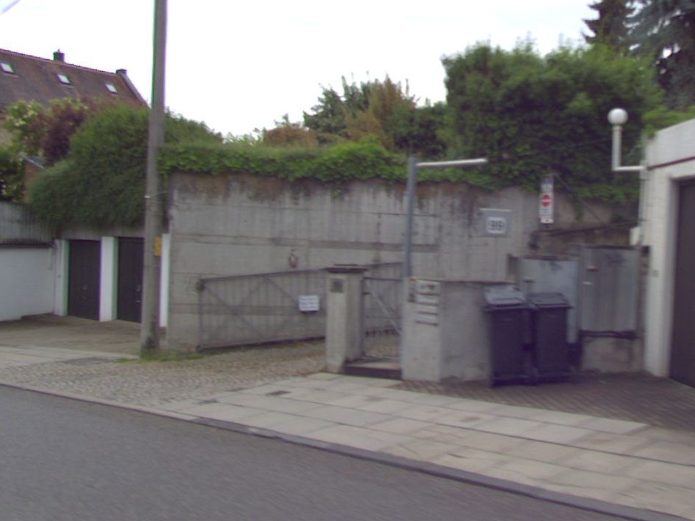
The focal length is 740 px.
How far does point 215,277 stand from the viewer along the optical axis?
501 inches

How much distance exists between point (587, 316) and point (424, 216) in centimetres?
478

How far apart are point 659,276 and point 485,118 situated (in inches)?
207

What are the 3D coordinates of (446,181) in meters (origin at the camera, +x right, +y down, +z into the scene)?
(1.73, -1.33, 12.72)

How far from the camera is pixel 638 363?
850 cm

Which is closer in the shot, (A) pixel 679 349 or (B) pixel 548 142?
(A) pixel 679 349

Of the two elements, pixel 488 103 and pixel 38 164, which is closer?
pixel 488 103

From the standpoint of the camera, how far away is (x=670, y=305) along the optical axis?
809cm

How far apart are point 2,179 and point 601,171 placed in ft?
83.8

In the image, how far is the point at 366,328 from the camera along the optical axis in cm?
979

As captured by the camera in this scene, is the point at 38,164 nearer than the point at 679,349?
No

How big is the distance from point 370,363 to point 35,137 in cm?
2453

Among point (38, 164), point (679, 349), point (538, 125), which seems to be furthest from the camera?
point (38, 164)

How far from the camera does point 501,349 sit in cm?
807

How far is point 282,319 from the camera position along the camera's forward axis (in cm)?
1270

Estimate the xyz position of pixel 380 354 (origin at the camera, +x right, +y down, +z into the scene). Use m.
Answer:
(0.44, 1.17, 9.52)

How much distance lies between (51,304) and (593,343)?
68.4 feet

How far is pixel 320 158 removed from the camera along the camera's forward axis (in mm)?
12694

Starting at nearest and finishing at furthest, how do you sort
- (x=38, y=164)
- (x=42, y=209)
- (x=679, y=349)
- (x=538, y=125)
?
1. (x=679, y=349)
2. (x=538, y=125)
3. (x=42, y=209)
4. (x=38, y=164)

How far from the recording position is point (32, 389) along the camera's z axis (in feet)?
32.3

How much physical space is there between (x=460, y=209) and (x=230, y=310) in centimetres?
421

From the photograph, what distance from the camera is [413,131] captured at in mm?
17820

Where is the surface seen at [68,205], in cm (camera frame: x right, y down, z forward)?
(-802, -159, 2325)
